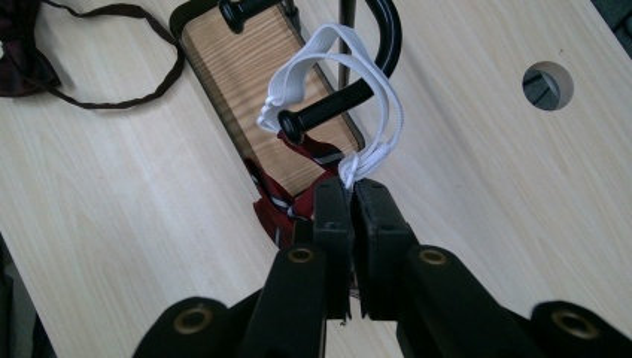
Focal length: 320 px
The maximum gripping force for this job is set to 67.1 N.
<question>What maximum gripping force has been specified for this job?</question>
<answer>The maximum gripping force is 67.1 N.</answer>
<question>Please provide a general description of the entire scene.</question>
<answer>A black gripper reaches toward a stand with black rounded arms and a wood-grain base, with a white looped strap at its fingertips. Dark red striped fabric lies by the base, and a dark strap rests on the pale surface to the left. A round hole is visible in the surface on the right.</answer>
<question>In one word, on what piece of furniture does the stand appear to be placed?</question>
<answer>Table</answer>
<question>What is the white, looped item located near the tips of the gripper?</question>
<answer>A white fabric strap.</answer>
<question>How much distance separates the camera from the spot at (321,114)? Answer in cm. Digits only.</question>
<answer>9.0</answer>
